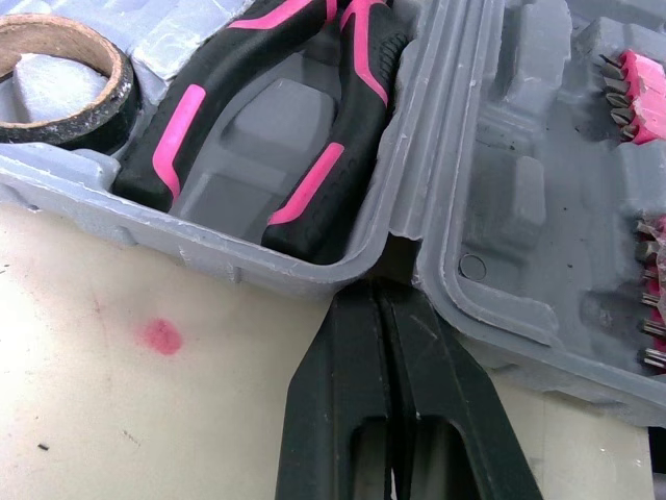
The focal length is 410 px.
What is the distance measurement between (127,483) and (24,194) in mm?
63

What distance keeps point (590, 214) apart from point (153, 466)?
134 millimetres

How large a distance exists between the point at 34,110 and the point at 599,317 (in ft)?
0.486

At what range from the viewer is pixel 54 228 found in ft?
0.328

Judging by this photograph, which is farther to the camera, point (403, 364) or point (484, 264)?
point (484, 264)

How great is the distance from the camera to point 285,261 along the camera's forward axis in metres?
0.076

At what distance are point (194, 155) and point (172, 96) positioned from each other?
14mm

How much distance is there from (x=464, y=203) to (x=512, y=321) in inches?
1.05

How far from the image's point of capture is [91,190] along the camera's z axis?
75mm

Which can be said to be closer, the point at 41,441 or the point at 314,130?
the point at 41,441

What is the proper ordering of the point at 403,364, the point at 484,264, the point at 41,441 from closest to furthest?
the point at 403,364
the point at 41,441
the point at 484,264

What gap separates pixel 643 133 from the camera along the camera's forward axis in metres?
0.127

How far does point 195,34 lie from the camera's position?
10.0 cm

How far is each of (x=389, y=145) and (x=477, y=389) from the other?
0.056 metres

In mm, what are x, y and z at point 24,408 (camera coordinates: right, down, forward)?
(-66, 34, 86)

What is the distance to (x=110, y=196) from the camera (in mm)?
75

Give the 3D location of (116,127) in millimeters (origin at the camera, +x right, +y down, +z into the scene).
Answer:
(-50, -28, 93)

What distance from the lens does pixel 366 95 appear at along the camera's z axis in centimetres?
10.3

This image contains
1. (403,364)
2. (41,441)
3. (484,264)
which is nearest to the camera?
(403,364)

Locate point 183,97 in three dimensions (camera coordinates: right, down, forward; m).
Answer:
(-0.034, -0.034, 0.091)

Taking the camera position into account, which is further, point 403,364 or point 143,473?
point 143,473

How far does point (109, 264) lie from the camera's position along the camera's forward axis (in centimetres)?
10.0

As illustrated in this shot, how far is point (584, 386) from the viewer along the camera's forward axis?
8.3cm
